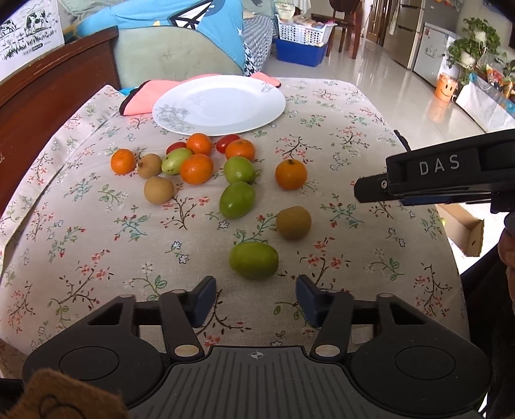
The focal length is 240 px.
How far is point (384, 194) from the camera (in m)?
0.120
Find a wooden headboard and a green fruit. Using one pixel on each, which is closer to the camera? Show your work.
Wooden headboard: at (88, 66), depth ≈ 32.2 cm
Green fruit: at (254, 259), depth ≈ 16.7 cm
Depths: 16.7 < 32.2
Answer: green fruit
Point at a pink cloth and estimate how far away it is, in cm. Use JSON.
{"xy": [140, 101], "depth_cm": 33.6}
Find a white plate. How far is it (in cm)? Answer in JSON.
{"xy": [213, 105], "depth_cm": 34.0}
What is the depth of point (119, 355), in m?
0.052
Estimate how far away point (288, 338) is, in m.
0.152
